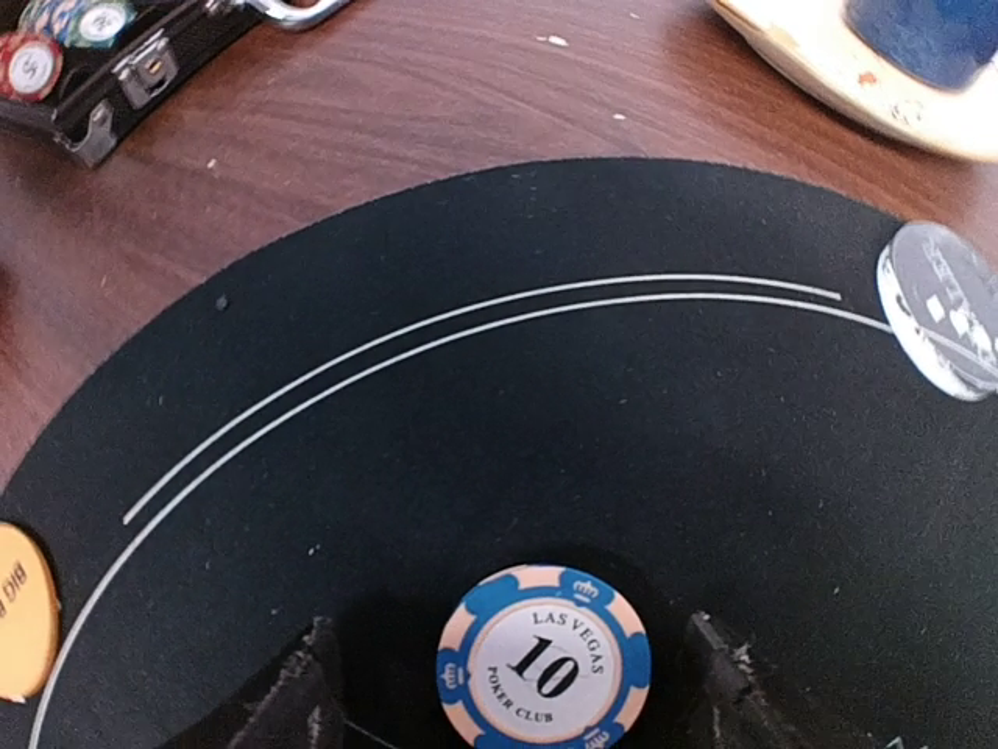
sideways offset the chip located at (541, 654) vs gripper
Answer: Right 0.005m.
